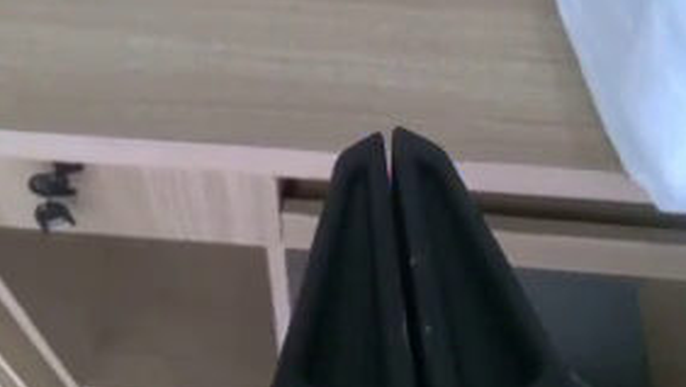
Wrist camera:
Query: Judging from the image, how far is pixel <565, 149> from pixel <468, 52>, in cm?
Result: Just about 9.8 cm.
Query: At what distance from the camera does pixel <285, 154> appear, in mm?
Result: It's about 491 mm away.
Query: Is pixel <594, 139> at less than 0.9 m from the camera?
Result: yep
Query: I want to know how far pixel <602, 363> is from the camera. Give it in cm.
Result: Estimated at 117.6 cm.
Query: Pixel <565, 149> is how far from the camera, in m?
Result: Pixel <565, 149> sits about 0.501 m away.
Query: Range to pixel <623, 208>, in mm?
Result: 594 mm.
